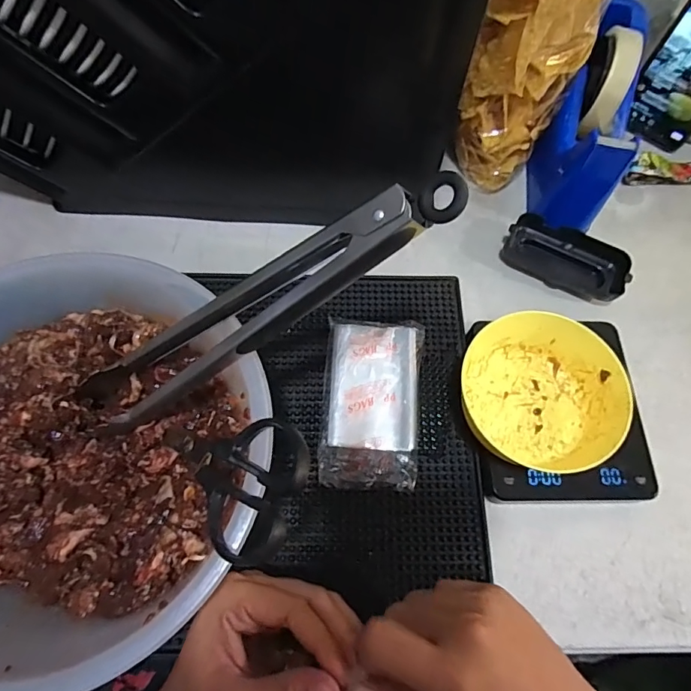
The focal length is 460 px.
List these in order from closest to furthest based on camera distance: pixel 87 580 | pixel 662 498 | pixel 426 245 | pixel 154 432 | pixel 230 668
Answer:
pixel 230 668
pixel 87 580
pixel 154 432
pixel 662 498
pixel 426 245

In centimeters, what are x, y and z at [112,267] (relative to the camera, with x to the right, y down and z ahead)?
(-15.8, -5.3, 31.6)

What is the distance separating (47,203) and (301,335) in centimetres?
28.3

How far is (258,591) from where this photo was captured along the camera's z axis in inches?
10.10

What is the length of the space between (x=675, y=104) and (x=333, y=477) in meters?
0.494

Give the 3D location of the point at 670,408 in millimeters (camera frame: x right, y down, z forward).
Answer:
(276, 54, 390)

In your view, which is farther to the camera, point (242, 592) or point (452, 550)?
point (452, 550)

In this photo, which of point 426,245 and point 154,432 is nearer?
point 154,432

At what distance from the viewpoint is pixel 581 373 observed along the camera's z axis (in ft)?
1.191

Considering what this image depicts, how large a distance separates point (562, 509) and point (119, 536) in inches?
12.58

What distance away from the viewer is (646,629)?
1.068ft

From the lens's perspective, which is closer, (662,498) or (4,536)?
(4,536)

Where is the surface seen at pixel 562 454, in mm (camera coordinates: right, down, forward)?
(164, 83, 348)

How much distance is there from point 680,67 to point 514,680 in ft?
1.748

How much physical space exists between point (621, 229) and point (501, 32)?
22.5 centimetres

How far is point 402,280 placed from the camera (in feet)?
1.425

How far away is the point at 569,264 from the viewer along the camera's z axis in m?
0.438

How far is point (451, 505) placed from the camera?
355 millimetres

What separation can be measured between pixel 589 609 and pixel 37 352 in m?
0.429

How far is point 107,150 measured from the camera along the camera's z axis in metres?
0.368

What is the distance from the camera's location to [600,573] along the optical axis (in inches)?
13.35

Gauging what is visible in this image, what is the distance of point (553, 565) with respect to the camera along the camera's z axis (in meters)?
0.342

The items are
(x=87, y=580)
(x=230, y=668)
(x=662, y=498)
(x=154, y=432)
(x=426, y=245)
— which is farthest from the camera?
(x=426, y=245)
